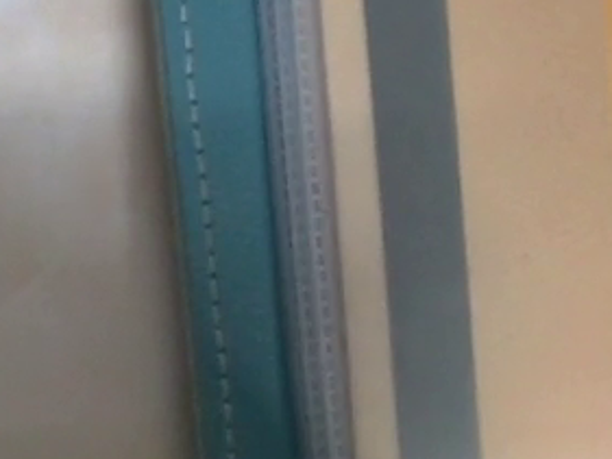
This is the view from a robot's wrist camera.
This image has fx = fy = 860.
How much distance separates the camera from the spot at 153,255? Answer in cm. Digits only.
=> 10.3
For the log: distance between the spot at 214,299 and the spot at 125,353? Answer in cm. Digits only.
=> 1.3
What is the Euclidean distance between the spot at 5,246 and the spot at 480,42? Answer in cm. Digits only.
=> 6.7
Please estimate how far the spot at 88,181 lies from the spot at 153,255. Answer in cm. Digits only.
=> 1.2
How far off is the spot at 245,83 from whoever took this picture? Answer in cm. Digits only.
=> 10.5
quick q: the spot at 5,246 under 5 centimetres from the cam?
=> No.
